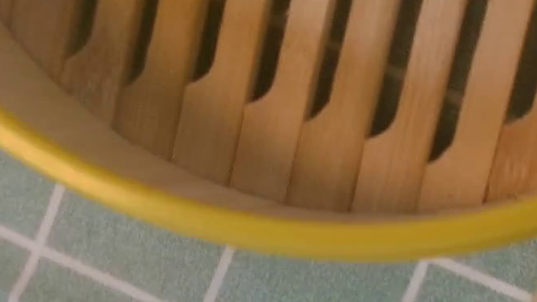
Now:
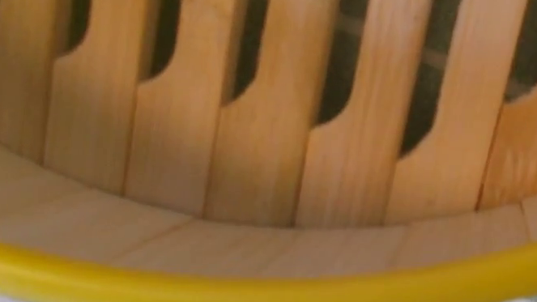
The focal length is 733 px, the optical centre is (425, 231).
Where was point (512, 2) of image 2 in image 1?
[511, 54]
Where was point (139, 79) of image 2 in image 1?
[246, 101]
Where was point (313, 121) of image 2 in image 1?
[367, 134]
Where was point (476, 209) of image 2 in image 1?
[484, 202]
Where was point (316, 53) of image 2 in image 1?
[372, 86]
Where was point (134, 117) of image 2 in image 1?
[239, 128]
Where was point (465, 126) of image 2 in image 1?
[476, 140]
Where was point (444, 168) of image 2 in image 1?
[460, 169]
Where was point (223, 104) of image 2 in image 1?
[305, 120]
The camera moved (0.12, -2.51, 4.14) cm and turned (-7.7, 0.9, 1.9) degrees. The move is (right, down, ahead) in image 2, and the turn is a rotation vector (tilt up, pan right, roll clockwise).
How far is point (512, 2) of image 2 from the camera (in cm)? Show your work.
Match in image 1: (511, 54)
Lens distortion: small
With the camera's turn undone = (511, 54) rotated by (7.7, -0.9, -1.9) degrees = (495, -57)
Parallax in y = -57 - 2 = -59 px
Pixels from centre = -57 - 231 = -288 px
Depth = (focal length * move down - pixels from centre * move ahead) / parallax = (733 * (-2.51) - (-288) * 4.14) / (-59) = (-1839.83 - (-1192.32)) / (-59) = -647.51 / (-59) = 11.0 cm
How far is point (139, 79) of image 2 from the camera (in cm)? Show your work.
Match in image 1: (246, 101)
Lens distortion: small
With the camera's turn undone = (246, 101) rotated by (7.7, -0.9, -1.9) degrees = (221, 2)
Parallax in x = 221 - 139 = 82 px
Pixels from centre = 221 - 425 = -204 px
Depth = (focal length * move right - pixels from centre * move ahead) / parallax = (733 * 0.12 - (-204) * 4.14) / 82 = (87.96 - (-844.56)) / 82 = 932.52 / 82 = 11.4 cm
